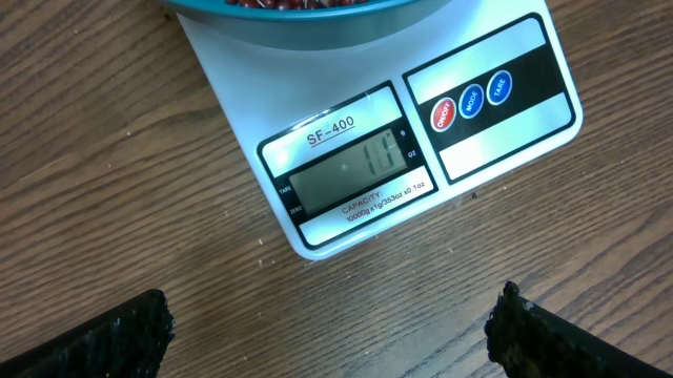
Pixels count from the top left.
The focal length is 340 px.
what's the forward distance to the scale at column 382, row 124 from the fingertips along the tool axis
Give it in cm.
The scale at column 382, row 124: 8.3 cm.
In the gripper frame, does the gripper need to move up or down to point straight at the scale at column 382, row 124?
The gripper should go up.
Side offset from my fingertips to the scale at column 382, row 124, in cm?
Approximately 2.1 cm to the right.
